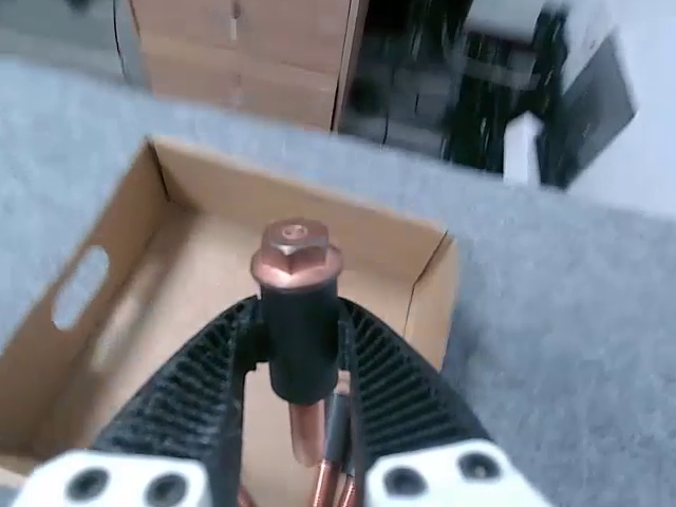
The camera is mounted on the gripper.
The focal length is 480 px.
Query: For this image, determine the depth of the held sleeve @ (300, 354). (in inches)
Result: The camera is 4.7 in from the held sleeve @ (300, 354).
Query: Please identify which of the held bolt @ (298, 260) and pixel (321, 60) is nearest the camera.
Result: The held bolt @ (298, 260) sits closer.
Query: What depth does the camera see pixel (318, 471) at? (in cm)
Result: I'd estimate 26.4 cm.
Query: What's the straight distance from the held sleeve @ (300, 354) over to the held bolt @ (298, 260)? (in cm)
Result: They're about 2.7 cm apart.
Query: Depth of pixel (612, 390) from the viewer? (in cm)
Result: It's about 30.0 cm away.
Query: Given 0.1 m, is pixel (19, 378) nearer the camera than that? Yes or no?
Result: No
